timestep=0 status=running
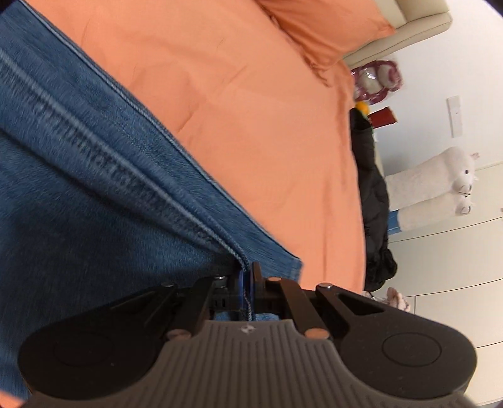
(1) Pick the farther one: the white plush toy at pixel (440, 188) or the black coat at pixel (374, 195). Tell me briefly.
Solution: Farther: the white plush toy
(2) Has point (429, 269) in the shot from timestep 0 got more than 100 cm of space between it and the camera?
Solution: Yes.
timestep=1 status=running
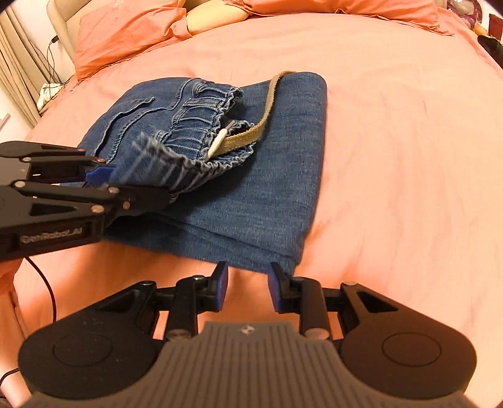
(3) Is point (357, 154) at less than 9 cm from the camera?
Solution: No.
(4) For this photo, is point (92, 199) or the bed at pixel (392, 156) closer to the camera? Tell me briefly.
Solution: Point (92, 199), I think.
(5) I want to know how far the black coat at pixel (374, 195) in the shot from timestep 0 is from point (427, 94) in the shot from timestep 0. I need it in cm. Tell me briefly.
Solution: They're about 75.2 cm apart.
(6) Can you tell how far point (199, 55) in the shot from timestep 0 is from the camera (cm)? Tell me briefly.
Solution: 22.2 cm from the camera.
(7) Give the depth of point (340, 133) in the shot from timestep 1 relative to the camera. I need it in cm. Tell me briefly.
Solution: Estimated at 24.1 cm.
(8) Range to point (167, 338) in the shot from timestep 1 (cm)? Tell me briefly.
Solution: Roughly 5.7 cm from the viewpoint.
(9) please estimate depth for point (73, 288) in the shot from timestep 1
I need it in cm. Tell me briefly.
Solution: Depth: 23.4 cm.
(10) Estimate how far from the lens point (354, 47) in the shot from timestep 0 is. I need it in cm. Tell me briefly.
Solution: Approximately 51.0 cm.
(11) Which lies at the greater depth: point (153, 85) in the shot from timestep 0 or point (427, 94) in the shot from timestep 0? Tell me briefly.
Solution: Point (427, 94) in the shot from timestep 0, I'd say.
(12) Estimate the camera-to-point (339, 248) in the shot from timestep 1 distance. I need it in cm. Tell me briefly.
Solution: It's about 18.6 cm away.
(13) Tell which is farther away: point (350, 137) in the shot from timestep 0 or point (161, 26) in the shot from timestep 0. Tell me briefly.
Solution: Looks like point (350, 137) in the shot from timestep 0.
